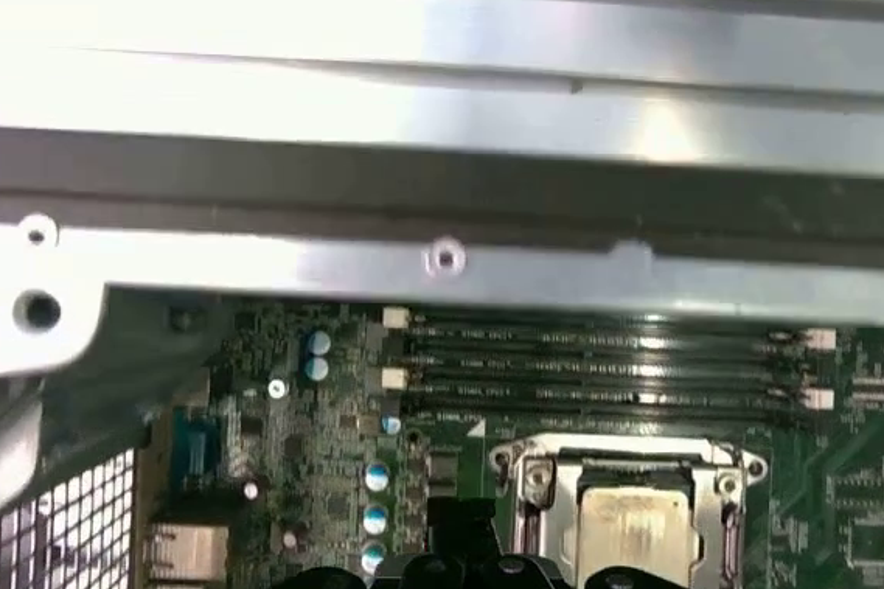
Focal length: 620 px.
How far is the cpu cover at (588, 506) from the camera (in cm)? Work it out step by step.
True size ≈ 8.9 cm
Edges: (496, 496), (743, 523)
Apparent size = √((743 - 496)² + (523 - 496)²) = 248 px
Distance from the camera = focal length · true size / apparent size = 620 · 8.9 / 248 = 22.2 cm
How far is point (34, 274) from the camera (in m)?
0.076
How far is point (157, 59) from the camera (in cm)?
24.8
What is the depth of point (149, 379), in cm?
13.9
